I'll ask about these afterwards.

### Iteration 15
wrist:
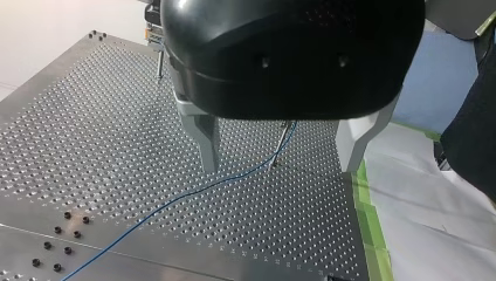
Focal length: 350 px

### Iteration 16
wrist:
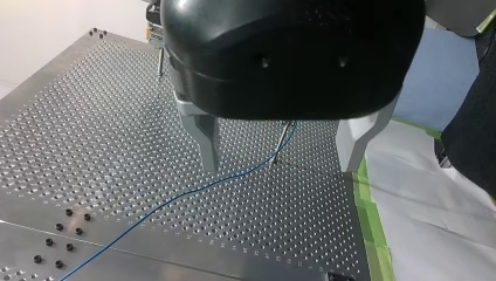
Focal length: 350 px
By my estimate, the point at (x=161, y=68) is 97.3 centimetres from the camera.
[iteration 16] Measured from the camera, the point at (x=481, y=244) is 80.9 centimetres away.
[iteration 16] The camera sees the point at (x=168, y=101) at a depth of 89.8 centimetres.
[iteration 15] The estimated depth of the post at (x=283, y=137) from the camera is 77.5 centimetres.
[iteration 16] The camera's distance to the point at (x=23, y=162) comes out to 63.4 centimetres.
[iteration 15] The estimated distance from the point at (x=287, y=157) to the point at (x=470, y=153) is 55.3 centimetres.
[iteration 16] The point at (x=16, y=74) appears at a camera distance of 178.4 centimetres.
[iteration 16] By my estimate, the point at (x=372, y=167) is 91.6 centimetres from the camera.
